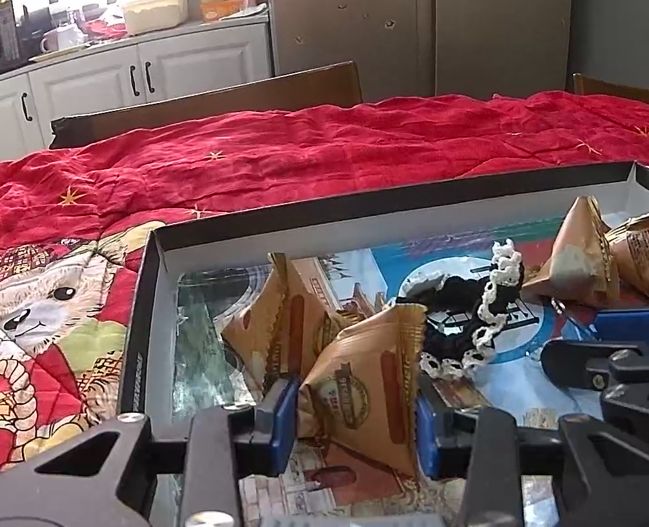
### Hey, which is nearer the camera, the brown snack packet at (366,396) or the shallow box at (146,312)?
The brown snack packet.

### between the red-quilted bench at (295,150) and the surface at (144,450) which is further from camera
The red-quilted bench at (295,150), by depth.

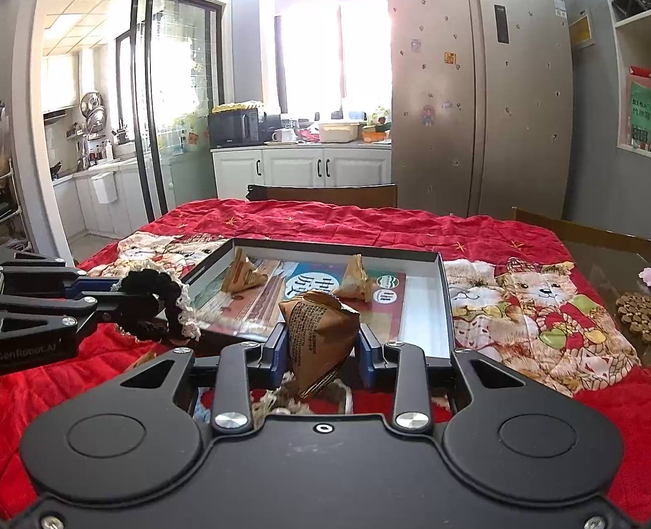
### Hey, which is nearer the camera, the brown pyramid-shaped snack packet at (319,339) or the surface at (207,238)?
The brown pyramid-shaped snack packet at (319,339).

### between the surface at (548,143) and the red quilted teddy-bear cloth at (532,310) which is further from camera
The surface at (548,143), by depth.

